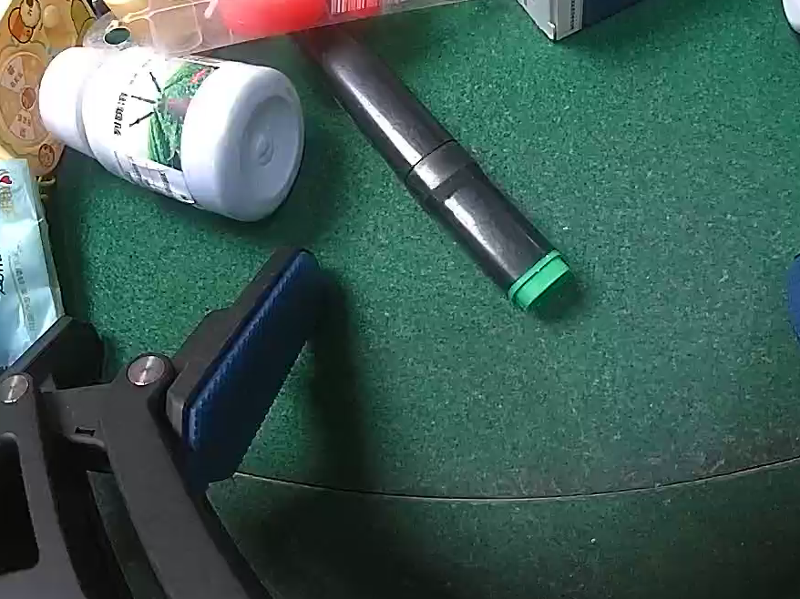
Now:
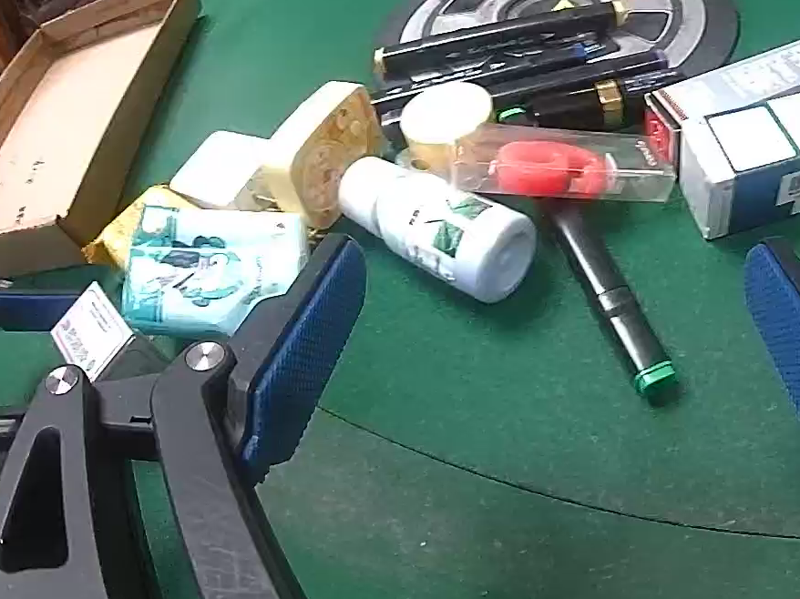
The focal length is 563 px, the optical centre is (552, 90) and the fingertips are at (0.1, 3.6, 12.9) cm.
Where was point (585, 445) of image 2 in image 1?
[469, 408]
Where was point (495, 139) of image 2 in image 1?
out of view
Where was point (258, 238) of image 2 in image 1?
out of view
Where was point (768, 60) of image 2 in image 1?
out of view
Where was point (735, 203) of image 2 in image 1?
out of view
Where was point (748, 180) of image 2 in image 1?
out of view
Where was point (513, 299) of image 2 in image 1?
[292, 202]
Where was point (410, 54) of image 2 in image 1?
out of view
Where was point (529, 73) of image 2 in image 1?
out of view
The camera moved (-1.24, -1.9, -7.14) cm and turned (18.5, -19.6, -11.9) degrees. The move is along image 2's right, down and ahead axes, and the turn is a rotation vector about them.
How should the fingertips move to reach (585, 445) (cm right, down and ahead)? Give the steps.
Match in image 1: (469, 408)
Lens distortion: too large to triangulate
Depth by eye ~ 14.8 cm
Right of the camera ~ 1.0 cm
Down from the camera ~ 11.0 cm
From the fingertips = (right, down, depth) - fingertips = (1.0, 11.0, 14.8) - (0.1, 3.6, 12.9) = (0.9, 7.4, 1.9) cm
Would closing now pinch that exact spot? no
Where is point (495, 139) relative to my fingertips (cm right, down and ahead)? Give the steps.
Match in image 1: out of view, so can't triangulate
Depth by eye ~ 21.7 cm
Right of the camera = (x - centre x) * depth / focal length = (495 - 552) * 21.7 / 563 = -2.2 cm
Down from the camera = (y - centre y) * depth / focal length = (139 - 90) * 21.7 / 563 = 1.9 cm
From the fingertips = (right, down, depth) - fingertips = (-2.2, 1.9, 21.7) - (0.1, 3.6, 12.9) = (-2.3, -1.7, 8.8) cm
Would closing now pinch that exact spot? no
